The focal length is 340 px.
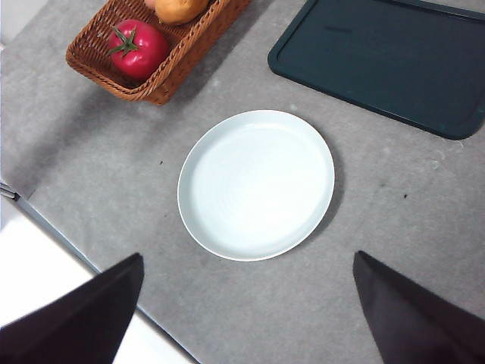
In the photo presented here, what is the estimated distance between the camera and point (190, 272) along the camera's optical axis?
390mm

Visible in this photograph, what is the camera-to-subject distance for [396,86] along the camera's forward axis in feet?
1.307

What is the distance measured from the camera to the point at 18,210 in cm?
50.4

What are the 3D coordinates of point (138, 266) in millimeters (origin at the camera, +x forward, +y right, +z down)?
(117, -38, 29)

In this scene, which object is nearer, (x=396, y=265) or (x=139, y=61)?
(x=396, y=265)

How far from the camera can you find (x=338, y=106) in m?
0.416

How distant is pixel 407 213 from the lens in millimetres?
347

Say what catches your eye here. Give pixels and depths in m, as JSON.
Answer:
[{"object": "wicker basket", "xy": [163, 80], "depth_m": 0.441}, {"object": "pale grey plate", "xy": [256, 184], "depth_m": 0.404}, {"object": "dark tray", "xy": [383, 64], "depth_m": 0.415}, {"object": "red tomato", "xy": [138, 46], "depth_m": 0.454}]

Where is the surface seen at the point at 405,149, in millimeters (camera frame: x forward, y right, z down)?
(372, 170, -35)

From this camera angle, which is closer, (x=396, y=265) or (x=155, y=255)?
(x=396, y=265)

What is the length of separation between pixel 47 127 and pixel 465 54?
1.968ft

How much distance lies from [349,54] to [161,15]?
0.901ft

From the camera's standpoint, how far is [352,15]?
458 millimetres

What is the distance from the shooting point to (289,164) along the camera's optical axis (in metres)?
0.401

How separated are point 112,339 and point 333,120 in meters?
0.361

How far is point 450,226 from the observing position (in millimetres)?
330

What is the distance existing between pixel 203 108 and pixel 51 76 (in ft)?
1.069

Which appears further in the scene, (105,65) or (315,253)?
(105,65)
